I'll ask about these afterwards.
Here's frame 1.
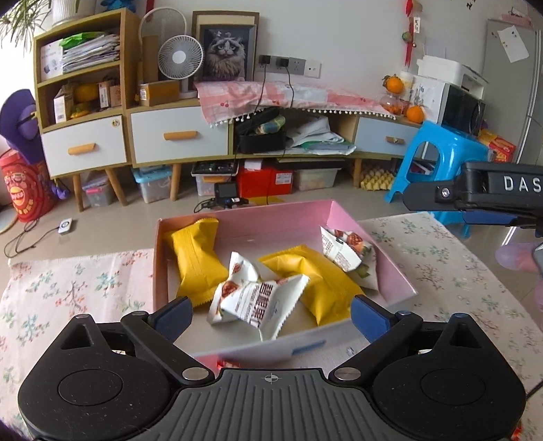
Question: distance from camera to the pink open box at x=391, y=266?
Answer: Roughly 267 mm.

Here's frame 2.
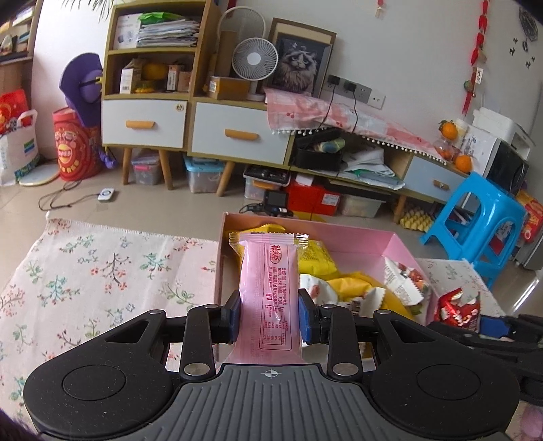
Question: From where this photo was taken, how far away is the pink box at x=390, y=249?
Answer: About 350 mm.

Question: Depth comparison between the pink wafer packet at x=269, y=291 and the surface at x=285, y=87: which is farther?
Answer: Farther: the surface at x=285, y=87

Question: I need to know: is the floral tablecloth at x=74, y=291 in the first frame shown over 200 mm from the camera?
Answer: yes

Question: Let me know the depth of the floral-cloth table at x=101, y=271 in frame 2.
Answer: It's about 239 mm away.

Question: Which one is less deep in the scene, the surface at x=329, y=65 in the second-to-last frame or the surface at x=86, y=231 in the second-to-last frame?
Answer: I'd say the surface at x=86, y=231 in the second-to-last frame.

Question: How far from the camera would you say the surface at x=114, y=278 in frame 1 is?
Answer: The surface at x=114, y=278 in frame 1 sits about 273 mm away.

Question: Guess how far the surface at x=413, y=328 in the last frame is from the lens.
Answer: Around 79 mm.

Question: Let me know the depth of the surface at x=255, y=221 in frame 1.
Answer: I'd estimate 353 mm.

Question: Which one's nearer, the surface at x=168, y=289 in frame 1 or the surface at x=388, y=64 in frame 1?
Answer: I'd say the surface at x=168, y=289 in frame 1.

